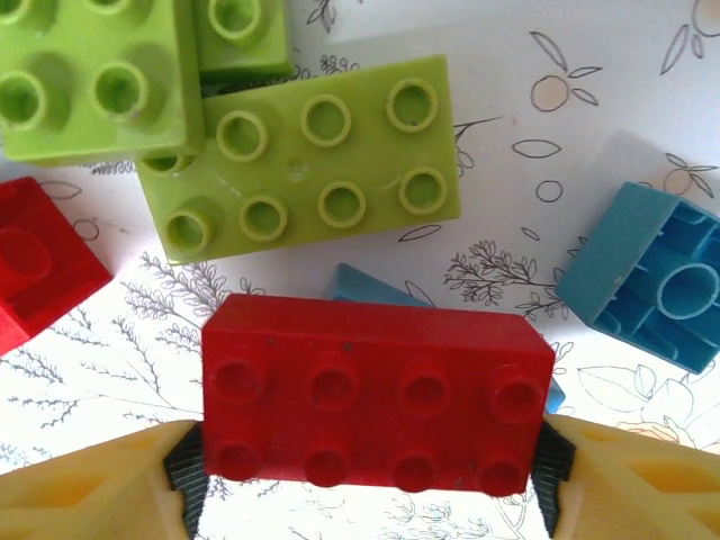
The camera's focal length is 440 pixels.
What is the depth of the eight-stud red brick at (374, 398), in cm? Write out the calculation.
Physical size ≈ 3.6 cm
Edge pixels: (369, 485), (381, 304)
Apparent size = √((381 - 369)² + (485 - 304)²) = 181 px
Depth = focal length × physical size / apparent size = 440 × 3.6 / 181 = 8.8 cm
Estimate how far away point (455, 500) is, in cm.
14.5
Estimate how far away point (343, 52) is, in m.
0.10
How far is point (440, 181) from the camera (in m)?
0.08
